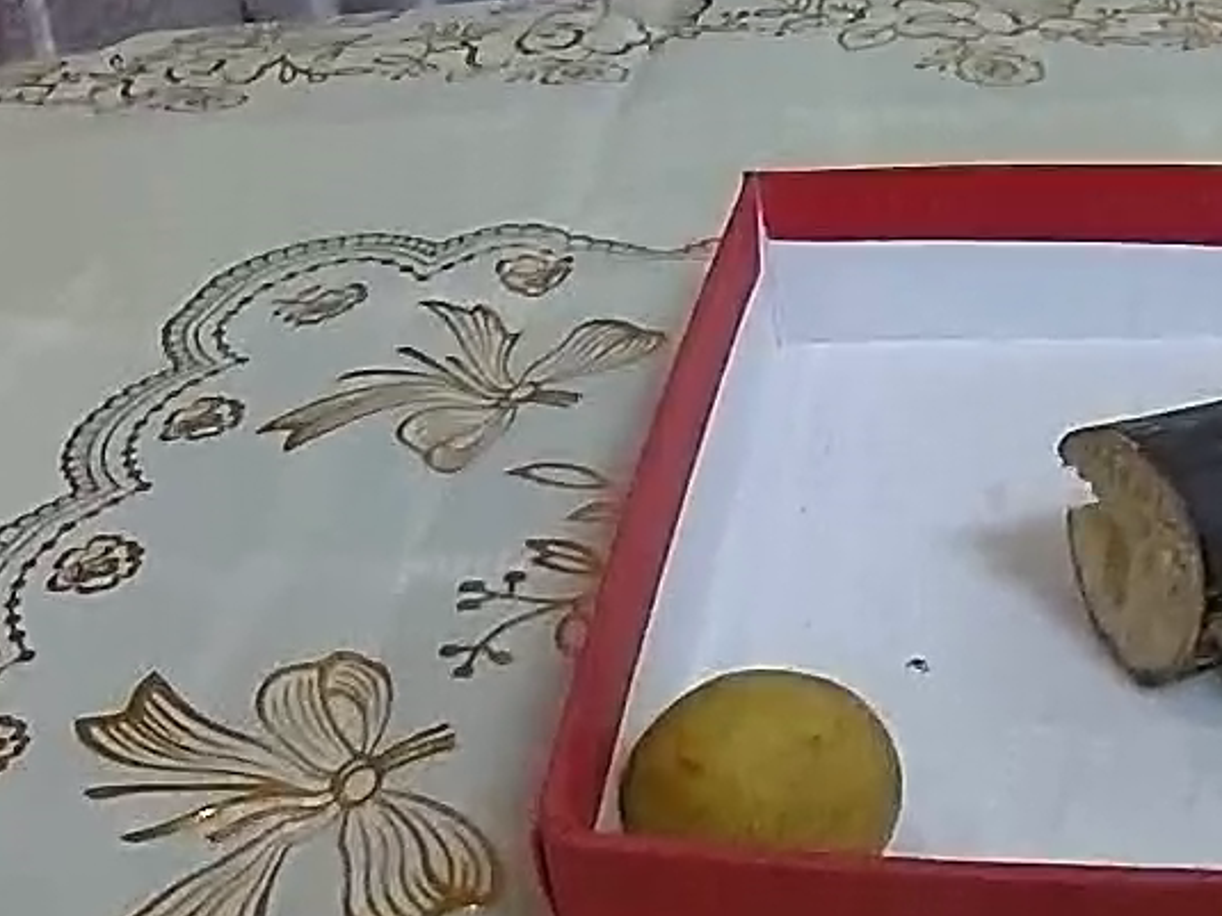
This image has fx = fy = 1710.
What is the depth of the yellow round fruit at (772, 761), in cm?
19.3
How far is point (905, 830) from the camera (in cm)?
21.5
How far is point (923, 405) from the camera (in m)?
0.31
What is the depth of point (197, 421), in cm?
32.3
